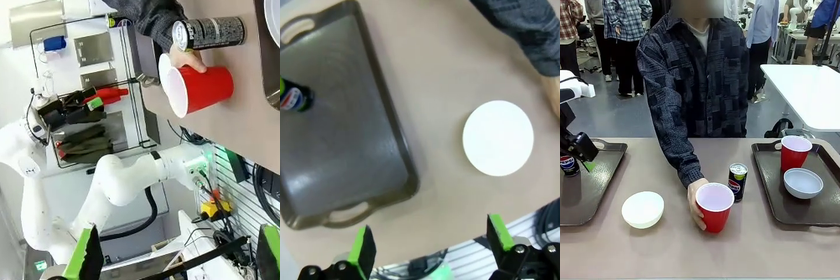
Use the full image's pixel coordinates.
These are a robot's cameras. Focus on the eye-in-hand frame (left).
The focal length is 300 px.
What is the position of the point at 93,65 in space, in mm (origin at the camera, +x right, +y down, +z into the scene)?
(-685, -1069, 4291)

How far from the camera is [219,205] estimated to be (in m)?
1.00

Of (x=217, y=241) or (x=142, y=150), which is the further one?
(x=142, y=150)

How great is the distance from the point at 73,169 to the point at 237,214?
156.68 inches

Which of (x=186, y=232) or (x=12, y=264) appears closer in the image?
(x=186, y=232)

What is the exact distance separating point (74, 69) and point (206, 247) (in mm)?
3650

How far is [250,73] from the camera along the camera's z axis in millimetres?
486

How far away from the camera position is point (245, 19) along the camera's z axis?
45.9 centimetres

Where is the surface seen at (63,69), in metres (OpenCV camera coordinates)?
(-1.106, -1.017, 4.233)

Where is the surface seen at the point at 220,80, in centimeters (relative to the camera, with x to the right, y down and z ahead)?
(14.9, -11.2, 54.7)

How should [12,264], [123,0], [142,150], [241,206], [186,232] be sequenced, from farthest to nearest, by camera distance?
[142,150] → [12,264] → [186,232] → [241,206] → [123,0]

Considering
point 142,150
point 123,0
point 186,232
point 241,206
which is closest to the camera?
point 123,0

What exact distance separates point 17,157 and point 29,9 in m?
4.02

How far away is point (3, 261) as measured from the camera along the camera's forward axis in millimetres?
3504

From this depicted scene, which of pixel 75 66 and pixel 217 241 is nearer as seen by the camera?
pixel 217 241

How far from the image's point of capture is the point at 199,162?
1.06m

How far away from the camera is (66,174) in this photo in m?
4.68

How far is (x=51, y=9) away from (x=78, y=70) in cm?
103.1

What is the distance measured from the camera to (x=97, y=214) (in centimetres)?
103.1

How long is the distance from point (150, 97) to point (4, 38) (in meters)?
3.83

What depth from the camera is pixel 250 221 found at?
0.88 meters

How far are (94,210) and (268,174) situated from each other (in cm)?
59.5

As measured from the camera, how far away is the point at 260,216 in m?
0.82
